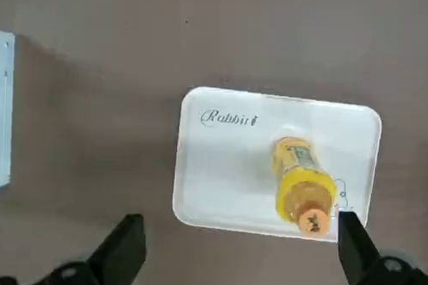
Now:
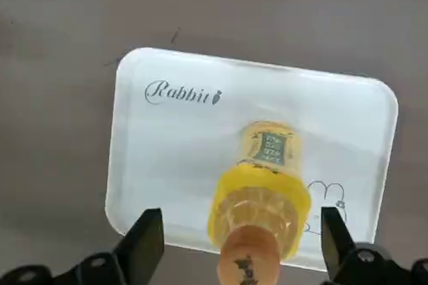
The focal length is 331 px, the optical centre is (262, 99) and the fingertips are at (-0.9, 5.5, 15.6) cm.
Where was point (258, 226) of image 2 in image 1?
[315, 201]
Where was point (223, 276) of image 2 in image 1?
[301, 227]
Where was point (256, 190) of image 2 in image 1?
[307, 183]
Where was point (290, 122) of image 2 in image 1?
[307, 137]
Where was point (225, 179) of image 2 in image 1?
[286, 177]
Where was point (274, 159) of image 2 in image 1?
[310, 164]
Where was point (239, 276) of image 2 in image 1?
[310, 226]
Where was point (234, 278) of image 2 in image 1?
[307, 227]
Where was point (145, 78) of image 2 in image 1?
[201, 108]
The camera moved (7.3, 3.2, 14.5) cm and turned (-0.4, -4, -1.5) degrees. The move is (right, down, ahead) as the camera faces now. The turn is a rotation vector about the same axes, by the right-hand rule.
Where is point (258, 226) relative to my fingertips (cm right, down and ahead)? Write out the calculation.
Same point in image 1: (315, 201)
Lens distortion: small
Corrected for the turn = (315, 201) rotated by (0.4, 4, 1.5) degrees = (336, 202)
Parallax in x = 336 - 258 = 78 px
Pixels from centre = 336 - 262 = 74 px
Depth = (focal length * move right - pixels from centre * move ahead) / parallax = (331 * 7.3 - 74 * 14.5) / 78 = (2416.3 - 1073) / 78 = 1343.3 / 78 = 17.2 cm
Right of the camera = (x - centre x) * depth / focal length = (258 - 262) * 17.2 / 331 = -0.2 cm
Down from the camera = (y - centre y) * depth / focal length = (226 - 99) * 17.2 / 331 = 6.6 cm
Offset = (right, down, depth) - fingertips = (-0.2, 6.6, 17.2) - (-0.9, 5.5, 15.6) = (0.7, 1.1, 1.6) cm
If I closed now, would that point be between the fingertips? no
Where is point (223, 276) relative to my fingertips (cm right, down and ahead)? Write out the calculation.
Same point in image 1: (301, 227)
Lens distortion: small
Corrected for the turn = (301, 227) rotated by (0.4, 4, 1.5) degrees = (321, 227)
Parallax in x = 321 - 223 = 98 px
Pixels from centre = 321 - 262 = 59 px
Depth = (focal length * move right - pixels from centre * move ahead) / parallax = (331 * 7.3 - 59 * 14.5) / 98 = (2416.3 - 855.5) / 98 = 1560.8 / 98 = 15.9 cm
Right of the camera = (x - centre x) * depth / focal length = (223 - 262) * 15.9 / 331 = -1.9 cm
Down from the camera = (y - centre y) * depth / focal length = (276 - 99) * 15.9 / 331 = 8.5 cm
Offset = (right, down, depth) - fingertips = (-1.9, 8.5, 15.9) - (-0.9, 5.5, 15.6) = (-1.0, 3.0, 0.3) cm
If I closed now, would that point be between the fingertips? no
